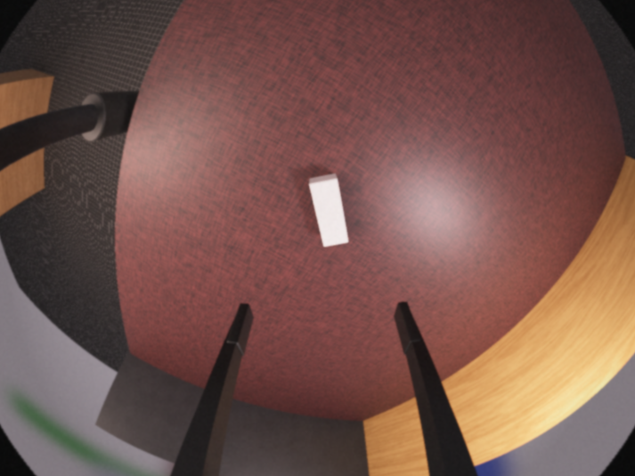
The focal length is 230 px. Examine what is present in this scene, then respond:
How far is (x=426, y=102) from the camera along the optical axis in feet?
0.835

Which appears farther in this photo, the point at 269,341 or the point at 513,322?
the point at 513,322

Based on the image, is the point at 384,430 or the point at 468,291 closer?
the point at 468,291

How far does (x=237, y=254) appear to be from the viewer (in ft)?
1.230

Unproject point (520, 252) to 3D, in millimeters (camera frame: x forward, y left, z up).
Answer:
(387, -474, -33)

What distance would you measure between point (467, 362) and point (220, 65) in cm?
105.9

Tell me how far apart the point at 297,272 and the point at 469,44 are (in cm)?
47.7

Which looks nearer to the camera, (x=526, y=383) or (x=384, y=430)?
(x=526, y=383)

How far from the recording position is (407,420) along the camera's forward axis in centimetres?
72.2

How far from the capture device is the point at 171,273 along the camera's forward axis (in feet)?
1.308

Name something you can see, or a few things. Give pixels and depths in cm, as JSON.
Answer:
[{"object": "block", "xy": [329, 209], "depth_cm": 30.5}]

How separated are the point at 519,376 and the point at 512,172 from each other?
0.661 metres

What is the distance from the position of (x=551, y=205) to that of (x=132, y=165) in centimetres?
85.4

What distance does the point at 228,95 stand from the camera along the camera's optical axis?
0.818 ft

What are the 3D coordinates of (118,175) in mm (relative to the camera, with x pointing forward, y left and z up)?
(890, 1096, 343)

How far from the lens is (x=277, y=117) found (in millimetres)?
269

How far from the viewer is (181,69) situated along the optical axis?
221 millimetres

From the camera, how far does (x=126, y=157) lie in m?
0.278
